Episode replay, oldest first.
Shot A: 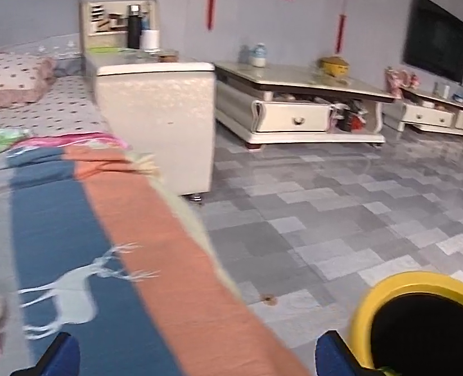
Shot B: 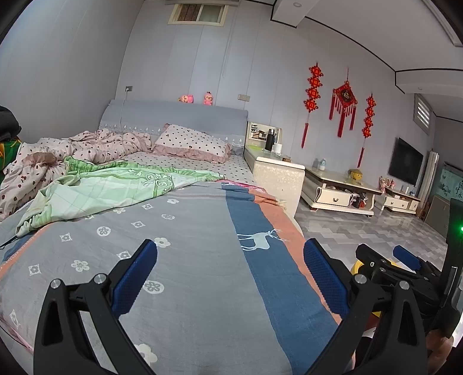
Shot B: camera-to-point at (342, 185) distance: 2.08 meters.
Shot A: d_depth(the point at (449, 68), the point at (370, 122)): 1.03 meters.
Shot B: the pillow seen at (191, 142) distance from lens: 1.77 meters.
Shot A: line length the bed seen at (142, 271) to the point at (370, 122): 2.66 meters.
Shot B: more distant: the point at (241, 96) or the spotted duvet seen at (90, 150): The point at (241, 96).
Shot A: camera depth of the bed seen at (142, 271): 0.38 meters.
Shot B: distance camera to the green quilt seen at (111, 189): 0.67 meters.
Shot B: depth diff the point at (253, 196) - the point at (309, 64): -1.29 meters.
